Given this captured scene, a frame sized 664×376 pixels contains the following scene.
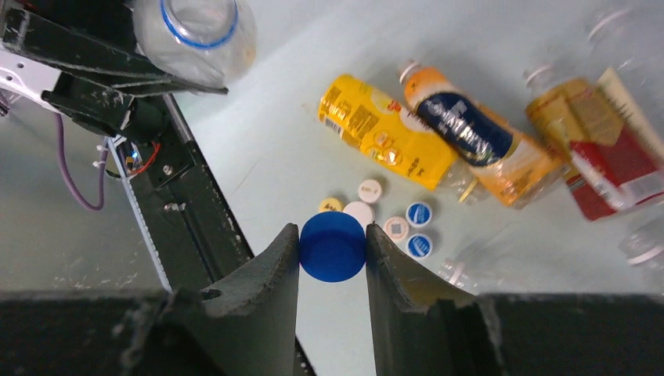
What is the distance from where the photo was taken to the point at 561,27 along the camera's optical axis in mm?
414

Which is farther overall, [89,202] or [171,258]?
[89,202]

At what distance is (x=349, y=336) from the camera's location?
391 mm

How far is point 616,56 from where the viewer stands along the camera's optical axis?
33.4 cm

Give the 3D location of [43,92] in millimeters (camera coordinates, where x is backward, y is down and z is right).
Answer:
(-373, -107, -326)

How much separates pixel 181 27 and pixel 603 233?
0.426 metres

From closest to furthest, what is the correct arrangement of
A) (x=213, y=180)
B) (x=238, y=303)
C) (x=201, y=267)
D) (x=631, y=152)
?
(x=238, y=303) → (x=631, y=152) → (x=201, y=267) → (x=213, y=180)

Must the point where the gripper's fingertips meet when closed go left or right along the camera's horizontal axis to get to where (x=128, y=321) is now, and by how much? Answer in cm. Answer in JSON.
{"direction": "left", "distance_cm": 2.1}

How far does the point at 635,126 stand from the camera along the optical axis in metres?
0.314

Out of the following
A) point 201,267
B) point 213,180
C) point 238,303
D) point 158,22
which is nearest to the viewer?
point 238,303

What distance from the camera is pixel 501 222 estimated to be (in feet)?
1.242

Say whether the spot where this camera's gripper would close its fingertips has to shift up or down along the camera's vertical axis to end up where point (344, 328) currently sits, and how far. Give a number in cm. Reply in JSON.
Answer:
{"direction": "down", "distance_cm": 14.6}

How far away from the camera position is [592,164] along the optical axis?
31.5 centimetres

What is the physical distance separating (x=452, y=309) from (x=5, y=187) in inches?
31.48

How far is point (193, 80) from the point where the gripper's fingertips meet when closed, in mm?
147

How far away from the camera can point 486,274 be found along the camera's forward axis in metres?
0.370

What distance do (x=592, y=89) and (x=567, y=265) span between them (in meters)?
0.182

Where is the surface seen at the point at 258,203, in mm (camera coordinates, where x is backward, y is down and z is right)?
(-458, 20, -103)

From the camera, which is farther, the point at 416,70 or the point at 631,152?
the point at 416,70

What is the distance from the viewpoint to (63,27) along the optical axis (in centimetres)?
18.0

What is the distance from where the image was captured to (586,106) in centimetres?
32.8

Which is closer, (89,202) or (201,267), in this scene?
(201,267)

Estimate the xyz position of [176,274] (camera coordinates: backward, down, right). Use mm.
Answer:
(-458, 118, -216)

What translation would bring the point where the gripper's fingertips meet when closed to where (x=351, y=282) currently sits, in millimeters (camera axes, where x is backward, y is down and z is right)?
(-255, 95, 21)

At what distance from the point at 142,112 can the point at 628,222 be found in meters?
0.606

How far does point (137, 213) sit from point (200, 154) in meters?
0.129

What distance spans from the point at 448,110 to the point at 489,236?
0.149 m
